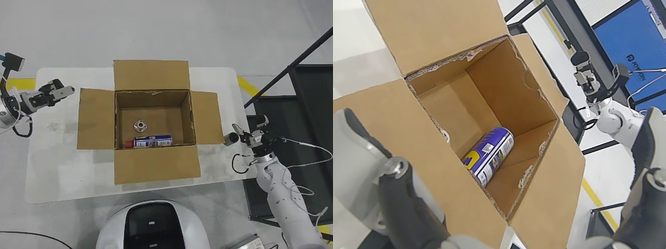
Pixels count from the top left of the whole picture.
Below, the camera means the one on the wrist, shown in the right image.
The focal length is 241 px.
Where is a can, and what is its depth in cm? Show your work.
Pixel: (488, 155)
Edge pixels: (478, 142), (501, 164)
Apparent span = sqrt((501 - 478)^2 + (164 - 142)^2) = 32 px
Physical span: about 6.3 cm
Distance = focal length * physical span / apparent span = 241 * 6.3 / 32 = 47.4 cm
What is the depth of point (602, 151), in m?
2.74
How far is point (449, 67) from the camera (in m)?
0.42
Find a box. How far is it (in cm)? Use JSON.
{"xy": [440, 31], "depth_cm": 34.3}
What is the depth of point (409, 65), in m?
0.29
